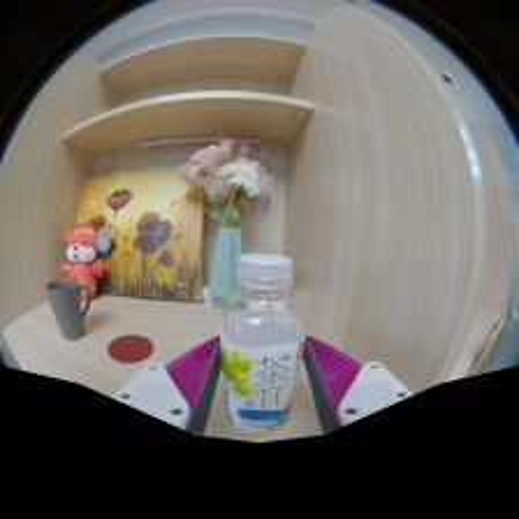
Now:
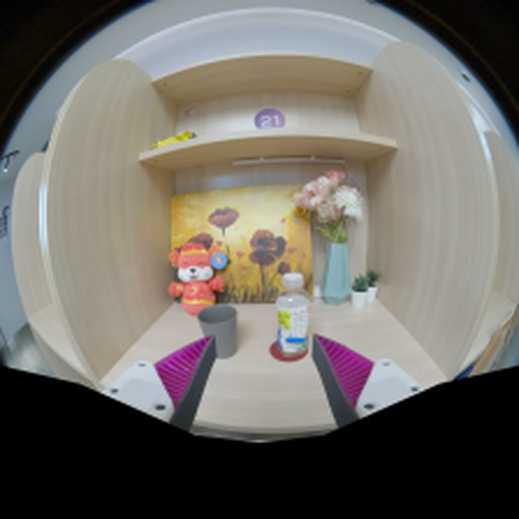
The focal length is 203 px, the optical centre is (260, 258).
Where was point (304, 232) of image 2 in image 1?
[195, 217]
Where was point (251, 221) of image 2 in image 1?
[142, 203]
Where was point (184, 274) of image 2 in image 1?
[69, 253]
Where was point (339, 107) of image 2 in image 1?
[268, 91]
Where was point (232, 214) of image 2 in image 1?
[127, 195]
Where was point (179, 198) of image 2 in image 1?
[91, 180]
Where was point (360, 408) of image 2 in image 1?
on the gripper
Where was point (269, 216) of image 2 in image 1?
[160, 198]
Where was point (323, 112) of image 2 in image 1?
hidden
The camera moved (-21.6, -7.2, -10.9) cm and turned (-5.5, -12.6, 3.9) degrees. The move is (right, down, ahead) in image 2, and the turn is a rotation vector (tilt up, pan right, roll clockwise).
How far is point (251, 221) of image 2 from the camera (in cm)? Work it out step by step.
In image 1: (142, 203)
Lens distortion: too large to triangulate
Depth ≈ 67.2 cm
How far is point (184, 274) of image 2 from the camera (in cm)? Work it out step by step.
In image 1: (69, 253)
Lens distortion: too large to triangulate
Depth ≈ 58.3 cm
